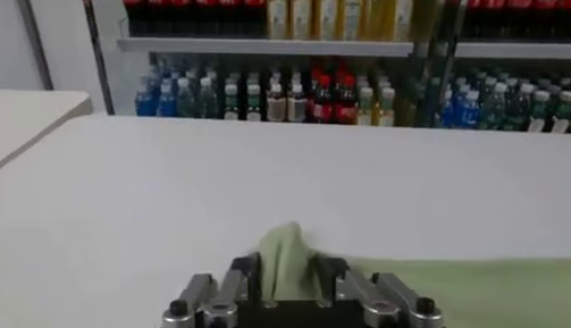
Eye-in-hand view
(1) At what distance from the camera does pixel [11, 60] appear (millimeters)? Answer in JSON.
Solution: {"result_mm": 1797}
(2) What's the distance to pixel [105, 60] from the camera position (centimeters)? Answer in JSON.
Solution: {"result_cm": 108.2}
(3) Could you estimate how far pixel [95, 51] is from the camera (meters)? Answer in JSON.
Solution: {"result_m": 1.058}
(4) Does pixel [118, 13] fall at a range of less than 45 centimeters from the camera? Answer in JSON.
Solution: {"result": false}
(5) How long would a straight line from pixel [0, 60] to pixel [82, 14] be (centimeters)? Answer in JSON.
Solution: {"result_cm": 51.1}
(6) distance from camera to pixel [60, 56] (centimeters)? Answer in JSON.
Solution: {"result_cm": 181.2}
